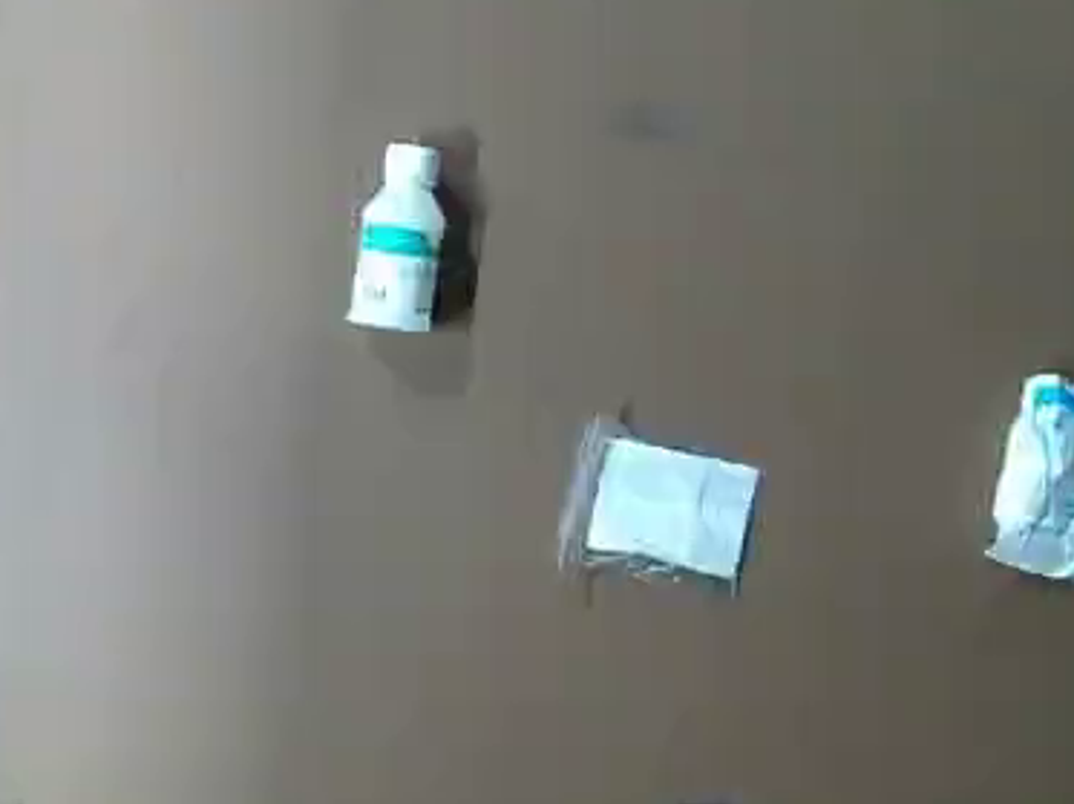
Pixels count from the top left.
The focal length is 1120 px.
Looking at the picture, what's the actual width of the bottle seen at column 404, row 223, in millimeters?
43 mm

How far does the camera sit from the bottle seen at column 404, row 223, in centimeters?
59.3 cm

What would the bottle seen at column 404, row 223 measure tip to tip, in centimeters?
10.1 cm

